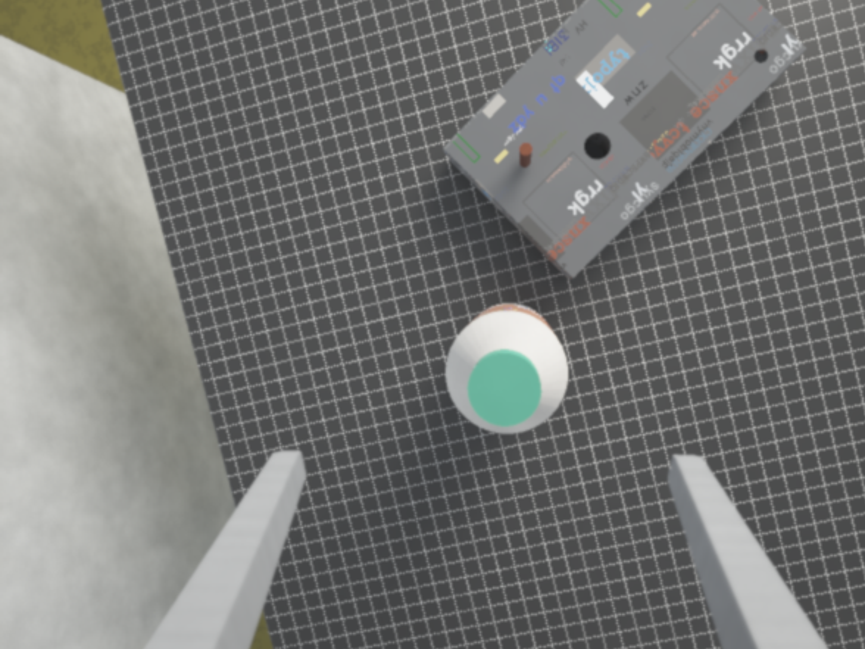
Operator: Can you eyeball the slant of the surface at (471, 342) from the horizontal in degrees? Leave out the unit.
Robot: 59
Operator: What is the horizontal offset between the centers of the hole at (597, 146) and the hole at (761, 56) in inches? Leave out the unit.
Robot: 4
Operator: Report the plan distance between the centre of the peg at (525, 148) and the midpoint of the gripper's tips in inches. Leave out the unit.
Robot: 4
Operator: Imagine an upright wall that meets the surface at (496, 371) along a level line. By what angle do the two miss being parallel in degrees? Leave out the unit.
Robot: 90
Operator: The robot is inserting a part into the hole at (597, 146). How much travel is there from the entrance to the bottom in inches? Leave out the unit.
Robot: 1
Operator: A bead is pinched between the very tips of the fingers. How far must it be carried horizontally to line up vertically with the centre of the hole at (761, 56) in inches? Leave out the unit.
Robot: 8
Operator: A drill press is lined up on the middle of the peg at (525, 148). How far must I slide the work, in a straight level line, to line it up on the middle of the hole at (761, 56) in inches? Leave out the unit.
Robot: 5
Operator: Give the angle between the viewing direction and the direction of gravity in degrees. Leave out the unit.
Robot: 10
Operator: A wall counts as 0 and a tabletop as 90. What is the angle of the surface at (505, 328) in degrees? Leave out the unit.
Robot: 31
